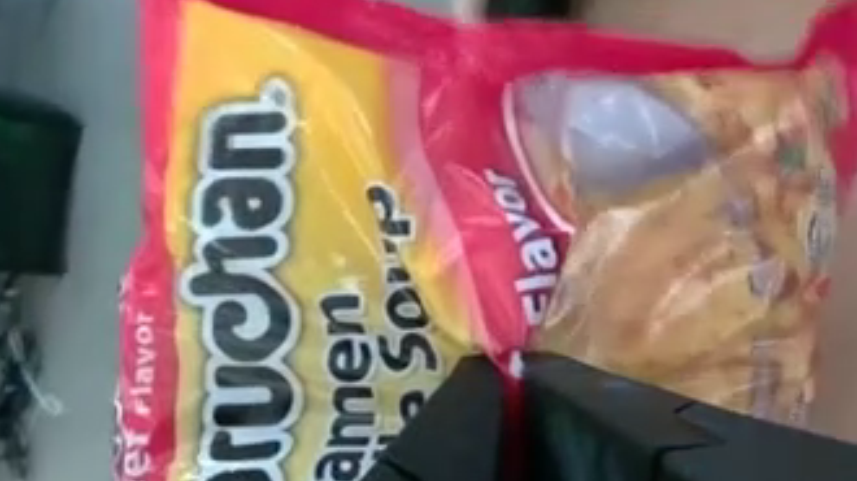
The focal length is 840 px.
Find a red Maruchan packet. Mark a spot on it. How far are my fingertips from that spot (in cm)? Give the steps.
Where the fingertips would meet: at (506, 398), depth ≈ 11.0 cm
Red Maruchan packet: at (440, 188), depth ≈ 11.7 cm
Ahead = object depth − fingertip depth = 11.7 − 11.0 = 0.7 cm
Right of the fingertips ≈ -0.9 cm
Down from the fingertips ≈ -2.8 cm
Total distance = √(ahead² + right² + down²) = √(0.7² + (-0.9)² + (-2.8)²) = 3.0 cm
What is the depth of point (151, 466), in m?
0.11
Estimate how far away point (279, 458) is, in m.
0.11
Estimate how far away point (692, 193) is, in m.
0.12
